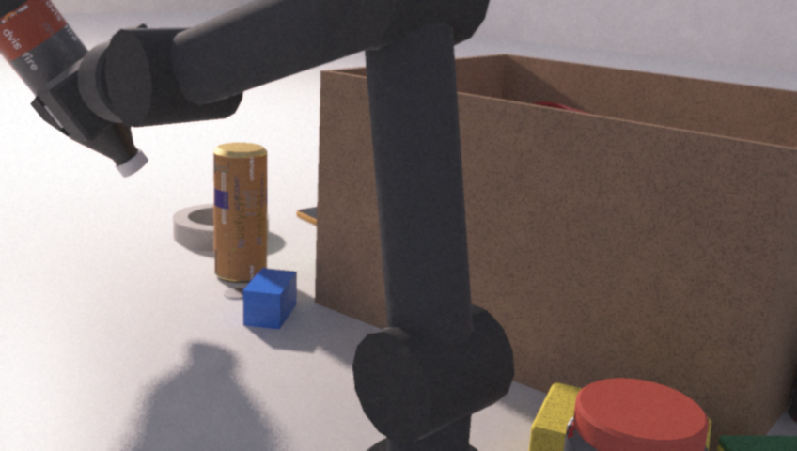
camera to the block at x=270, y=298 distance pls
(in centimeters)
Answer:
Approximately 74.3 centimetres.
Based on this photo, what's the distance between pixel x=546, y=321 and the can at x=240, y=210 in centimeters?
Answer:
Approximately 32.9 centimetres.
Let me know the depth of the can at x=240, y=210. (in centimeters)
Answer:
Approximately 82.3 centimetres.
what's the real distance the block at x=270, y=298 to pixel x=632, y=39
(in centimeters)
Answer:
Approximately 298.3 centimetres.
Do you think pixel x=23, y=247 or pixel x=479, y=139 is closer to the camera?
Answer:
Pixel x=479, y=139.
